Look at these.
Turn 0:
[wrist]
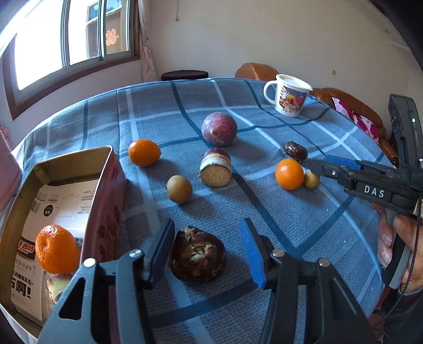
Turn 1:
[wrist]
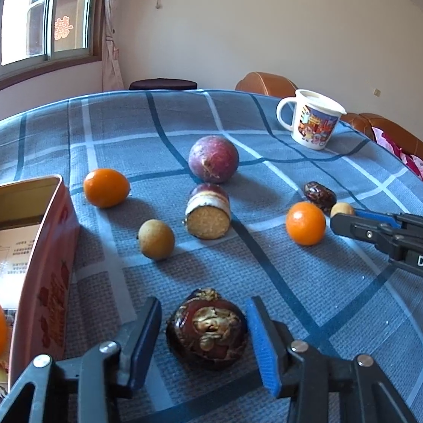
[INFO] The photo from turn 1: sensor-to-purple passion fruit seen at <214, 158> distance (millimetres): 209
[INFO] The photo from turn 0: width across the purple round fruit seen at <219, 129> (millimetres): 52
